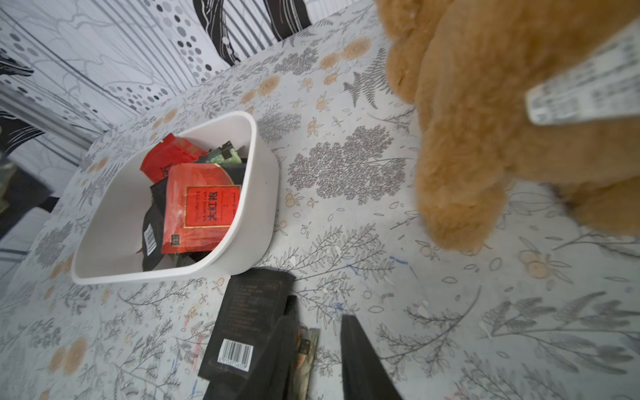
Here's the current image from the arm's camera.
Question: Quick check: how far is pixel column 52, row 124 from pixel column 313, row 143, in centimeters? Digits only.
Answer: 76.7

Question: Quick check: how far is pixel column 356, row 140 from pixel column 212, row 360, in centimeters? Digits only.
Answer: 23.8

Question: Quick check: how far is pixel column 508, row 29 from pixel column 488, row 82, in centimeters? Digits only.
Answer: 1.6

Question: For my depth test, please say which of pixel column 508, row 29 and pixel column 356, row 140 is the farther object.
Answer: pixel column 356, row 140

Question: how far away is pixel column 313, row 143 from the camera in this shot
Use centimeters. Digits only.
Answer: 27.0

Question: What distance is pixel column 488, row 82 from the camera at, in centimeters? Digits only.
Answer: 8.6

